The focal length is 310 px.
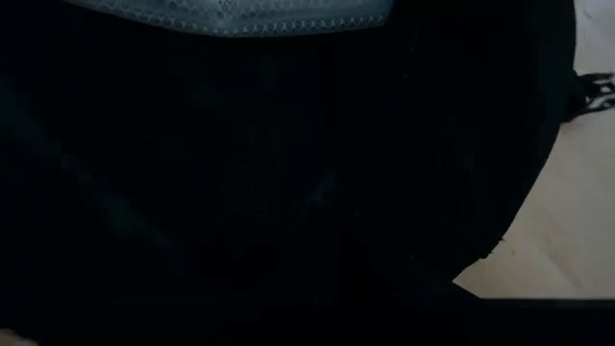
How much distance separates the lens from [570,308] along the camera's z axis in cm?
3.4

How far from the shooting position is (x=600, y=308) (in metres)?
0.035

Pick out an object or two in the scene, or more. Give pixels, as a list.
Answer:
- fabric [240, 173]

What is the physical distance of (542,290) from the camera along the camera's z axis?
0.412 feet
